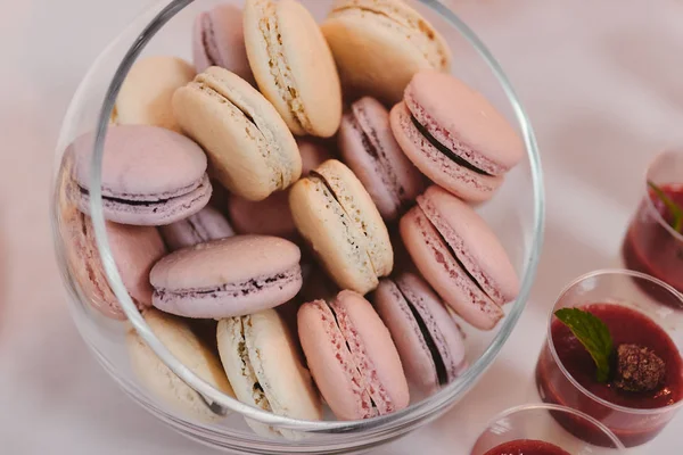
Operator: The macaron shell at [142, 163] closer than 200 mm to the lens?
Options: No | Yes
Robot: No
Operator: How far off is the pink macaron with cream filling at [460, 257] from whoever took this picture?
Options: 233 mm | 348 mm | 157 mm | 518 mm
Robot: 348 mm
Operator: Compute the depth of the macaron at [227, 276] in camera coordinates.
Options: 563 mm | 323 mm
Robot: 323 mm
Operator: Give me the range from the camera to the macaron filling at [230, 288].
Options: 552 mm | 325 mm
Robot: 325 mm
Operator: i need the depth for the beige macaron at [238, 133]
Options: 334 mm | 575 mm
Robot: 334 mm
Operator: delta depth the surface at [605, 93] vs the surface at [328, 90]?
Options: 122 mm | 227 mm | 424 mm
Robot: 122 mm
